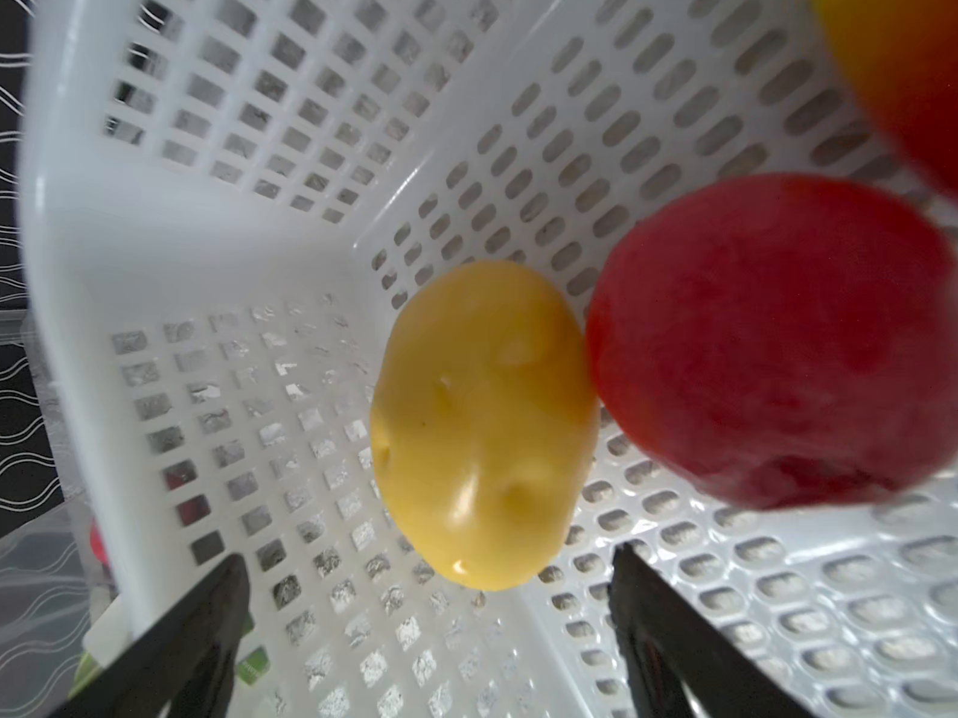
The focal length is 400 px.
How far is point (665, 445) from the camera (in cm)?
7.9
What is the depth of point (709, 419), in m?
0.070
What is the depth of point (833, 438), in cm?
6.2
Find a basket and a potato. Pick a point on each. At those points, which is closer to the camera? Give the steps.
Basket: at (79, 244), depth ≈ 12.2 cm
Potato: at (484, 426), depth ≈ 9.7 cm
Compare the depths: 9.7 < 12.2
Answer: potato
